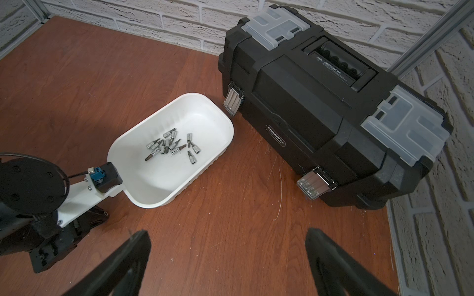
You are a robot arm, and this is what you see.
The big black toolbox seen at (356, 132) is at a depth of 0.245m.
Measured against the claw, the big black toolbox lies right.
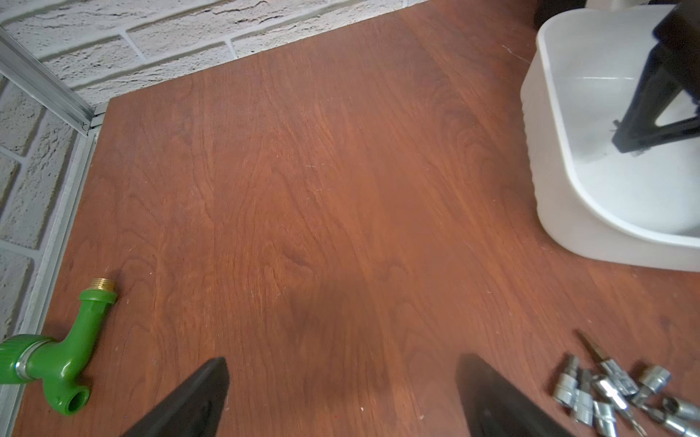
The white storage box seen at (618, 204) is at a depth of 0.227m.
Measured against the claw, the white storage box lies right.
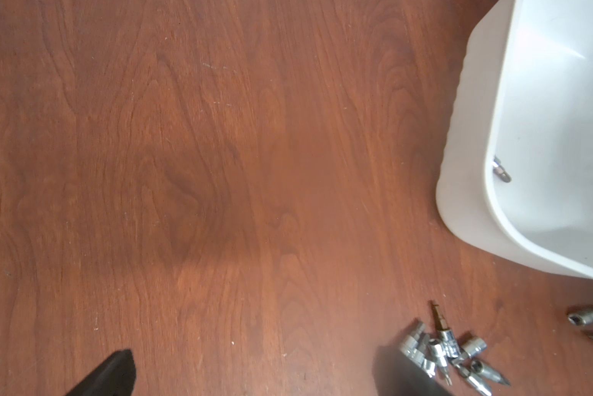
The white storage box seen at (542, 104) is at a depth of 0.262m.
Measured against the claw, the white storage box lies right.
